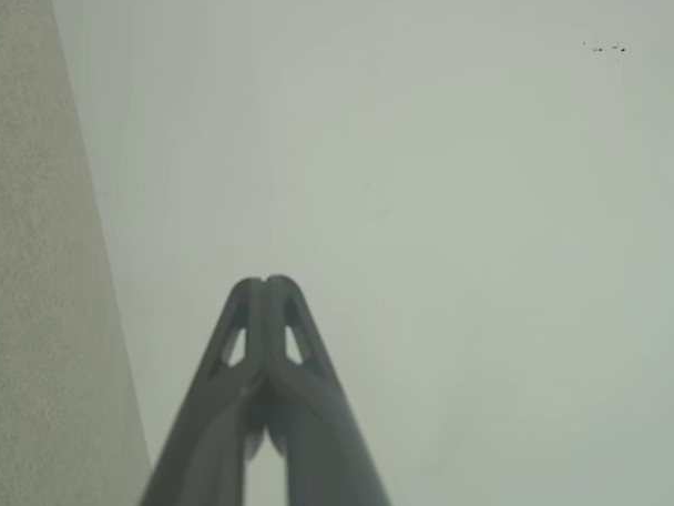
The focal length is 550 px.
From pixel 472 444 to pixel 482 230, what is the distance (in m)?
0.449

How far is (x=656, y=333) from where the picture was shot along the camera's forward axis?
841mm

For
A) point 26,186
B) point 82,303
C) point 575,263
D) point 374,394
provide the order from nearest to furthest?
point 26,186 → point 82,303 → point 575,263 → point 374,394

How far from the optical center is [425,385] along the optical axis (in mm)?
881

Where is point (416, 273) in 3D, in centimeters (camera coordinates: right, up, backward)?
(10.5, -2.8, -75.1)

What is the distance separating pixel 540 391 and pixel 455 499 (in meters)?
0.318

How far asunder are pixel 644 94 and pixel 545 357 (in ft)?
1.342

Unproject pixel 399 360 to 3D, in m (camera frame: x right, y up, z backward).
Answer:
(0.093, -0.165, -0.845)

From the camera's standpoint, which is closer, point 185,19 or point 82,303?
point 82,303

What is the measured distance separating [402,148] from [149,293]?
393mm

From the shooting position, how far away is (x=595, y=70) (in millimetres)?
616

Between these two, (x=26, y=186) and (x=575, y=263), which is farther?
(x=575, y=263)

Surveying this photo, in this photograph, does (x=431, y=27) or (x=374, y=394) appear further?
(x=374, y=394)

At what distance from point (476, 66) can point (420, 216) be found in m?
0.191

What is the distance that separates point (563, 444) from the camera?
0.972 metres

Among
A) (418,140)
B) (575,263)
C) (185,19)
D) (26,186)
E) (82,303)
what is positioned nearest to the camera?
(26,186)

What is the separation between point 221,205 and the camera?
665 mm

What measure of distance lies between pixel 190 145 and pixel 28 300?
0.376 m

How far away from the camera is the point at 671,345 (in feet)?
2.772

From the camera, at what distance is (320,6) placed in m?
0.546

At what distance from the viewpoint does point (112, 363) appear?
1.359ft

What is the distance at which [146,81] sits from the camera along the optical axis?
1.870ft

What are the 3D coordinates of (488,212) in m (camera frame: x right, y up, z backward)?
(0.188, 0.051, -0.706)
